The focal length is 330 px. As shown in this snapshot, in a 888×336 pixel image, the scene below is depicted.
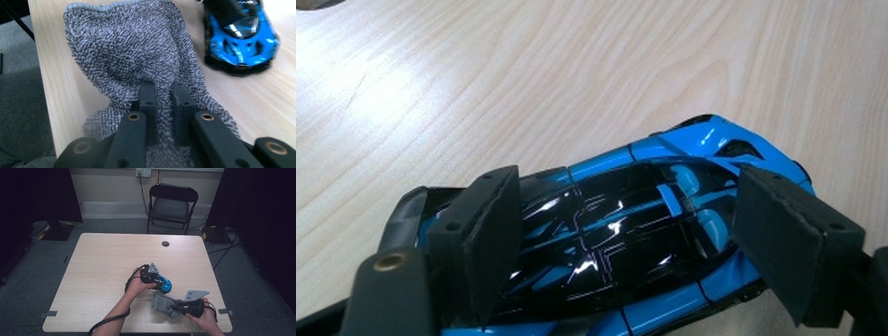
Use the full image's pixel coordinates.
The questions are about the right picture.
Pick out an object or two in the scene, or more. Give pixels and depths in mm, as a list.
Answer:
- car (632, 237): 102 mm

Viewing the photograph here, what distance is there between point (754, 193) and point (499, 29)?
18.7 centimetres

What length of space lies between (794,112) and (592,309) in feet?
0.463

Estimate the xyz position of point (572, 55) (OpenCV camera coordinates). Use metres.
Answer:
(-0.011, -0.066, 0.194)

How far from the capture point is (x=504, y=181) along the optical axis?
0.281 feet

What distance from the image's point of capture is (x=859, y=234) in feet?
0.197

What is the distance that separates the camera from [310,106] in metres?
0.179

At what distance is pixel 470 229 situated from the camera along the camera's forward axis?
67 mm

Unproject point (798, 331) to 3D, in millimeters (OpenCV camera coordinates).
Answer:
(71, 56, 112)

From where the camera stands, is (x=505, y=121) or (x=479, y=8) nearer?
(x=505, y=121)

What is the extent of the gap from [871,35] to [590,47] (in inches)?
6.67

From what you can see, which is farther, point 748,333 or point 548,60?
point 548,60

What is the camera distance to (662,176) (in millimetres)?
115

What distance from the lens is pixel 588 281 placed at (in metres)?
0.097

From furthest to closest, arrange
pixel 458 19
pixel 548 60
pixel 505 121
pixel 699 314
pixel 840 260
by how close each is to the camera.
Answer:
1. pixel 458 19
2. pixel 548 60
3. pixel 505 121
4. pixel 699 314
5. pixel 840 260

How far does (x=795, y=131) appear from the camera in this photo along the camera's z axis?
0.518 ft

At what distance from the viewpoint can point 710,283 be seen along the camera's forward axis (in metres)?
0.100

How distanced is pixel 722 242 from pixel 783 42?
0.156 metres
